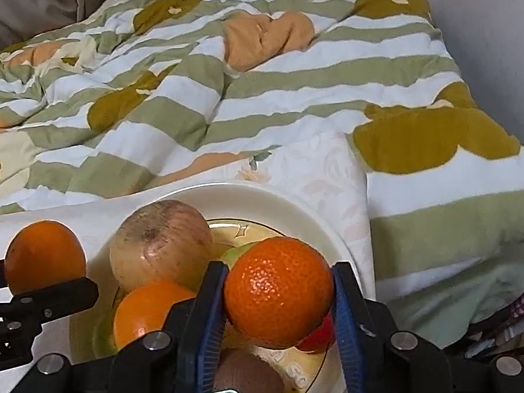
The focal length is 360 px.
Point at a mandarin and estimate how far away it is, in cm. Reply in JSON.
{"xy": [280, 286], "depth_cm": 9.7}
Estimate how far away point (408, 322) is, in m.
0.472
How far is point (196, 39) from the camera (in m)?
0.823
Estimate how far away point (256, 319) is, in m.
0.095
